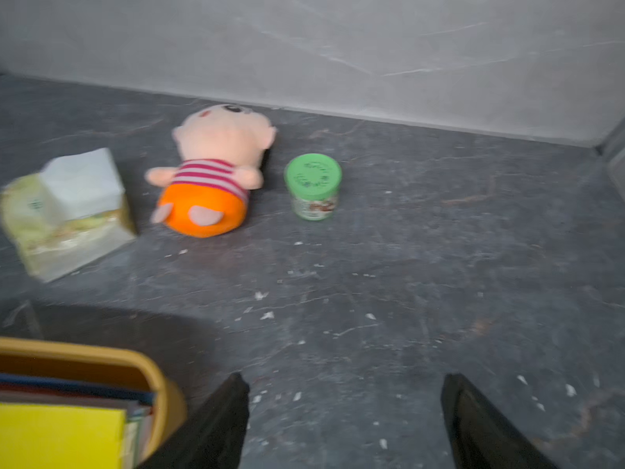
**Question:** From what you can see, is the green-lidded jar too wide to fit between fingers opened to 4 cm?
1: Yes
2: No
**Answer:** 1

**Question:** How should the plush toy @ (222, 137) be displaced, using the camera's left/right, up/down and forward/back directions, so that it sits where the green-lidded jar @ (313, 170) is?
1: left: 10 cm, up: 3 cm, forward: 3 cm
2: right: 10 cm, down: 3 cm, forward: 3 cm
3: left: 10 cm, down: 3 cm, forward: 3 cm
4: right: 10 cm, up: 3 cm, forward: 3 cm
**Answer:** 2

